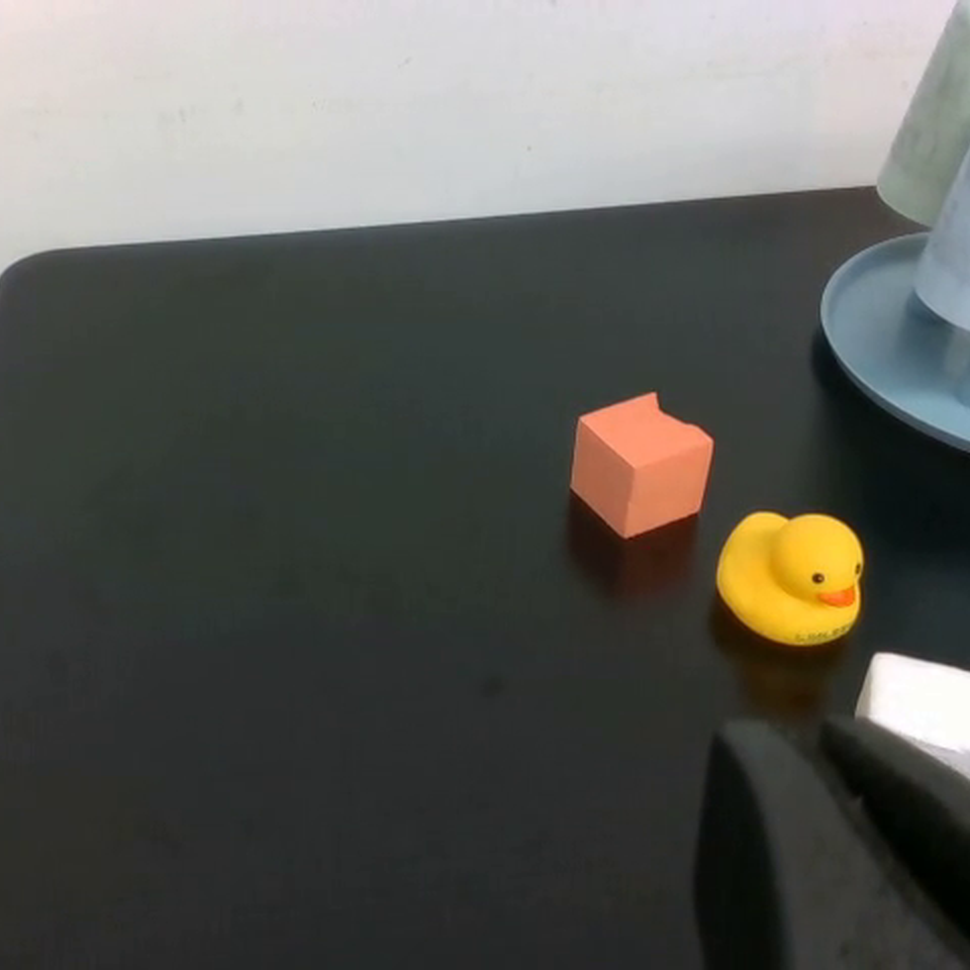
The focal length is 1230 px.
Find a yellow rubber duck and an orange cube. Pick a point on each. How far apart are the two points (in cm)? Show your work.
Yellow rubber duck: at (787, 570), depth ≈ 45.3 cm
Orange cube: at (639, 473), depth ≈ 48.7 cm
Offset in the image plane ≈ 5.8 cm
Depth offset = 48.7 − 45.3 = 3.4 cm
Distance = √(offset in the image plane² + depth offset²) = √(5.8² + 3.4²) = 6.7 cm
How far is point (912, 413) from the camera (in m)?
0.54
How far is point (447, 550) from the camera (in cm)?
49.6
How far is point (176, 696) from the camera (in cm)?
44.1
